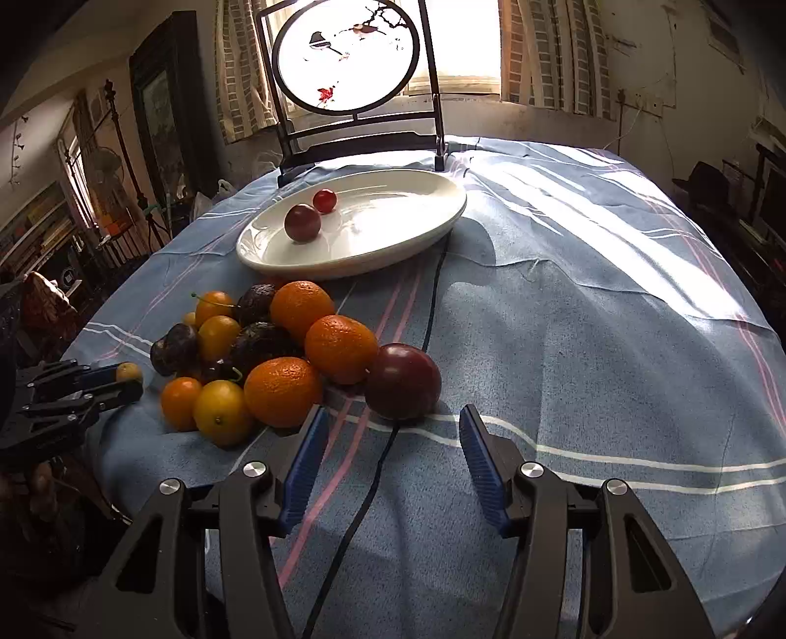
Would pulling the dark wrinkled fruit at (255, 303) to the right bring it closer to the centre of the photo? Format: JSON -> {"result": "yes"}
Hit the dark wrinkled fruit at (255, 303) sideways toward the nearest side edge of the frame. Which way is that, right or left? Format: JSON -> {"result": "left"}
